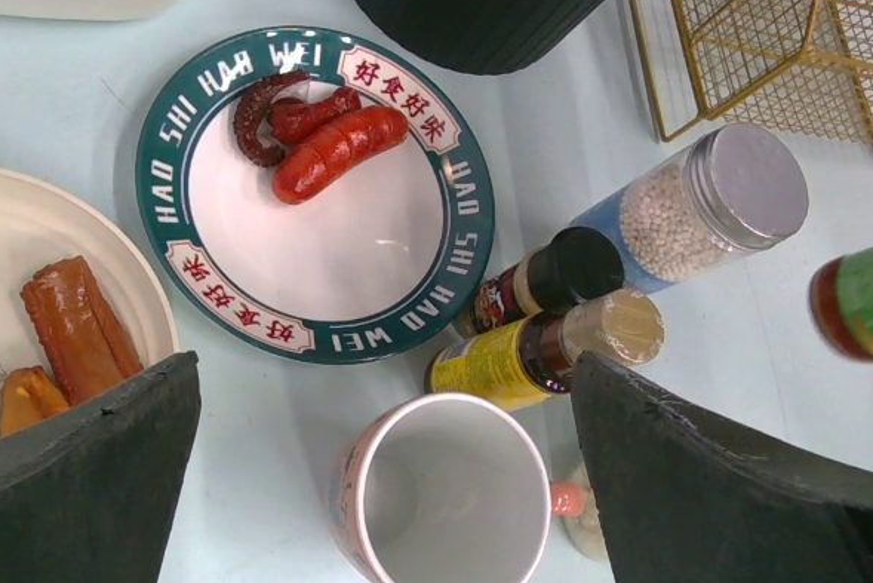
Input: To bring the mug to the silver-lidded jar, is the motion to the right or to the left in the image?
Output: right
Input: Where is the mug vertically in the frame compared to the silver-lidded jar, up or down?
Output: down
